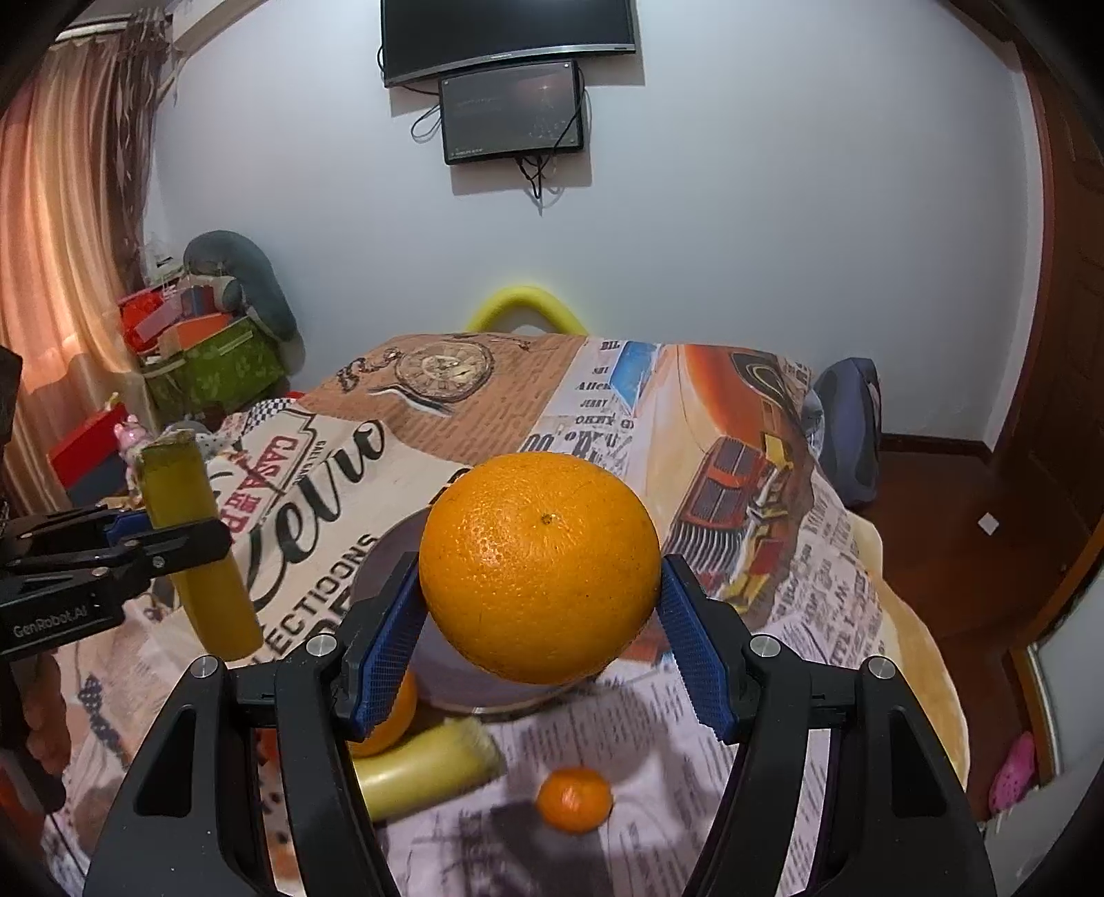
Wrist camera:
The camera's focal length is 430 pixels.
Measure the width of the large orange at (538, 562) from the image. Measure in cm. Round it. ~6 cm
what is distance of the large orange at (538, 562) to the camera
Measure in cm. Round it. ~9 cm
